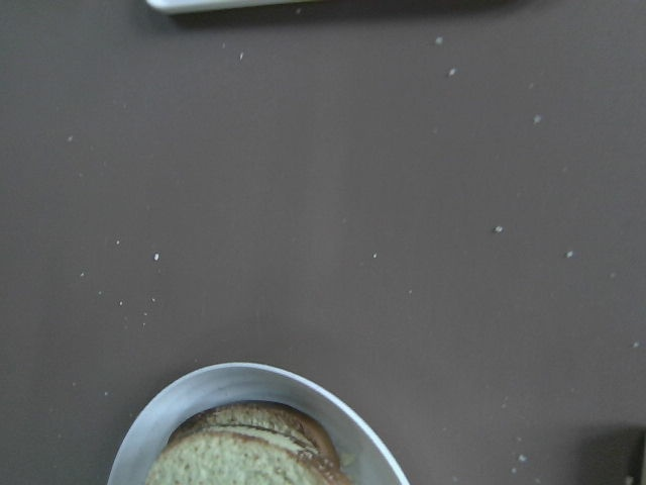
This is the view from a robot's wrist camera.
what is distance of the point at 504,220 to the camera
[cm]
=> 22.8 cm.
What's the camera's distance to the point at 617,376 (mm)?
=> 199 mm.
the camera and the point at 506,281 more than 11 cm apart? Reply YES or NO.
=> YES.
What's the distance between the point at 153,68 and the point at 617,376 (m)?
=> 0.348 m.
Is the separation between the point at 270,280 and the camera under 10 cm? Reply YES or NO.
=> NO.
